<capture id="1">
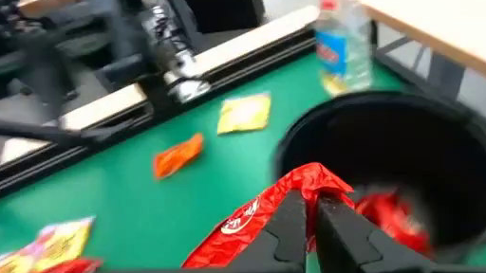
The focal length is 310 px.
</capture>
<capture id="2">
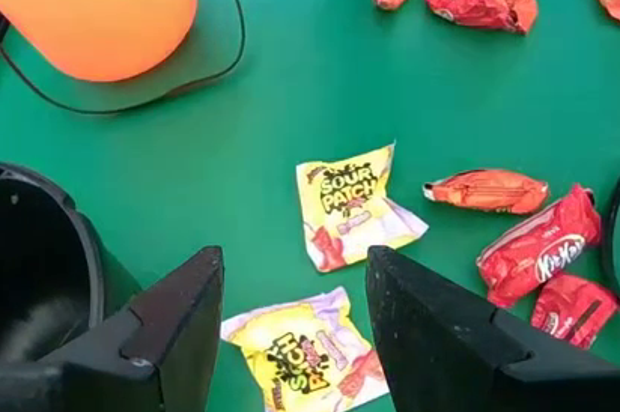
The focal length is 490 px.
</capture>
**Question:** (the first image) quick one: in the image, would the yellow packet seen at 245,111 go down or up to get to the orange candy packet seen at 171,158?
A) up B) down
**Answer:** B) down

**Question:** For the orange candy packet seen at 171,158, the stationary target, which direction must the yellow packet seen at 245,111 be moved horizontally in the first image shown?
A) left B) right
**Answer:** A) left

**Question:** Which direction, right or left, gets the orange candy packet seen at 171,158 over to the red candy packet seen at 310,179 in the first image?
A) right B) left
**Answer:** A) right

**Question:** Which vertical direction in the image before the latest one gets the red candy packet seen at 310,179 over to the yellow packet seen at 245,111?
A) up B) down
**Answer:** A) up

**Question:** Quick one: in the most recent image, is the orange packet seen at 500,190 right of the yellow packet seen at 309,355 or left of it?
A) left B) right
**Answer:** B) right

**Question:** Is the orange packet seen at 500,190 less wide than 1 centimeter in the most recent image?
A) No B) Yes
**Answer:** A) No

